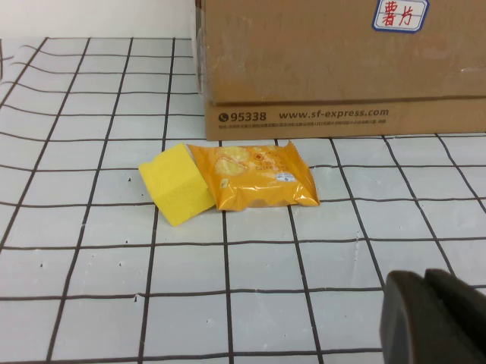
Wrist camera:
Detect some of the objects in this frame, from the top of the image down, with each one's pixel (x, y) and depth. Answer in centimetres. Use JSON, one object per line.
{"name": "brown cardboard box", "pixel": [270, 68], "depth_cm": 35.4}
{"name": "orange snack packet", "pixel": [238, 178], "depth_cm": 32.2}
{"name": "yellow cube", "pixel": [173, 181], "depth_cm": 30.7}

